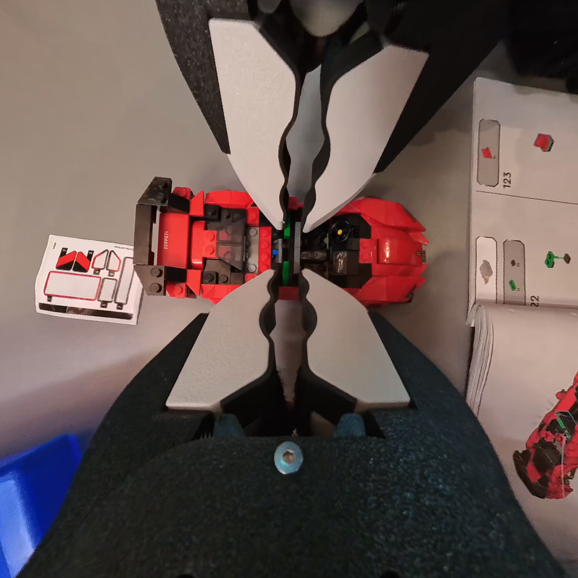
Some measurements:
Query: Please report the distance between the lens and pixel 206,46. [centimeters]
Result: 7.4 cm
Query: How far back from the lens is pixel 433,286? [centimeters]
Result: 18.0 cm
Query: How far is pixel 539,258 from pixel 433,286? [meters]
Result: 0.087 m
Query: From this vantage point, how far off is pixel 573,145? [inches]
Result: 7.7 in
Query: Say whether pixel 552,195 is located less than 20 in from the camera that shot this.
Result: yes
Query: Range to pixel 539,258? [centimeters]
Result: 18.5 cm
